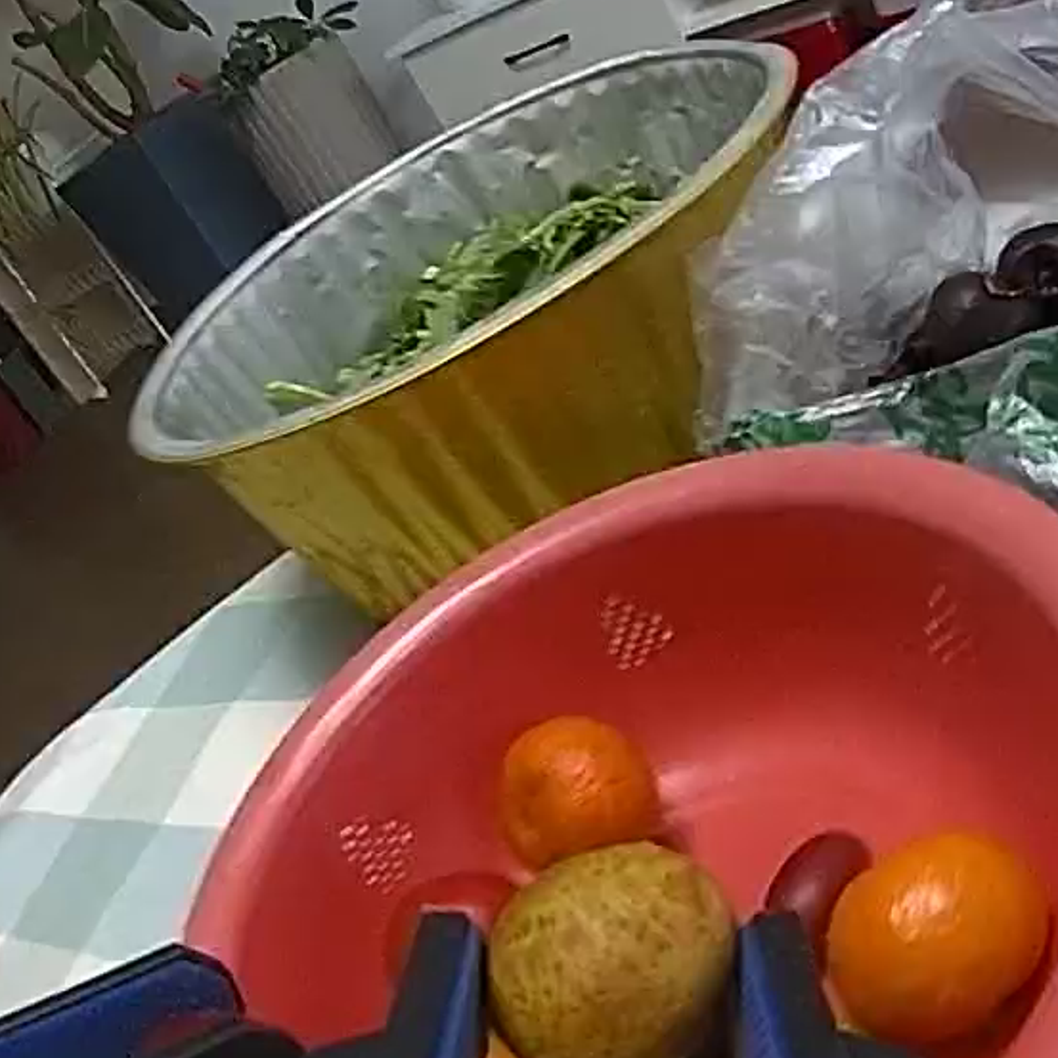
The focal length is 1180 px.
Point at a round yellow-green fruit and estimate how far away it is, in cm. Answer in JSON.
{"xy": [605, 959], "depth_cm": 11.3}
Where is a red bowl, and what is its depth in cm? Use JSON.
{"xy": [882, 647], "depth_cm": 25.0}
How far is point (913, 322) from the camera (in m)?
0.301
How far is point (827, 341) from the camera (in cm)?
29.3
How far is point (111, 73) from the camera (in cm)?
229.6
